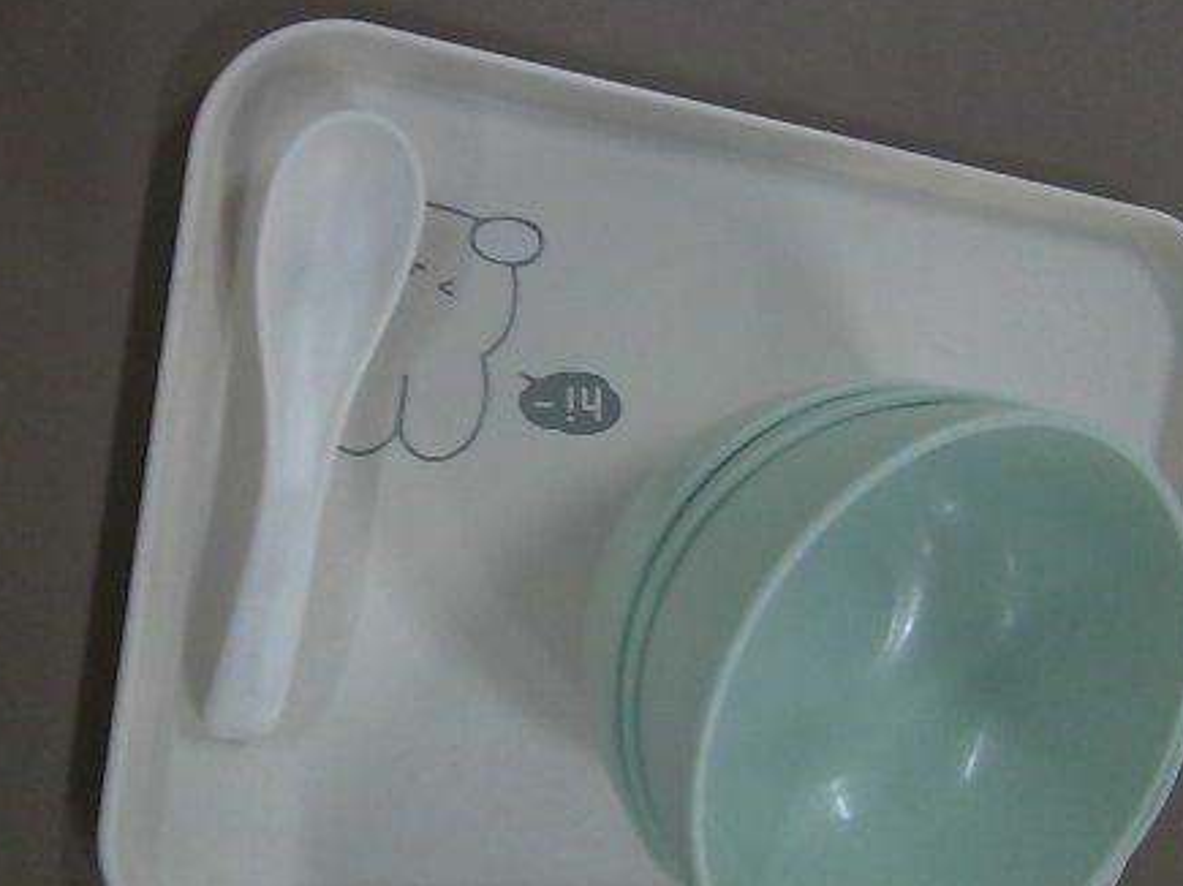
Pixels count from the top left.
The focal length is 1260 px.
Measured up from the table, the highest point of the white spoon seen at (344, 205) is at 2.3cm.
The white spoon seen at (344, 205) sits 28.1cm from the camera.
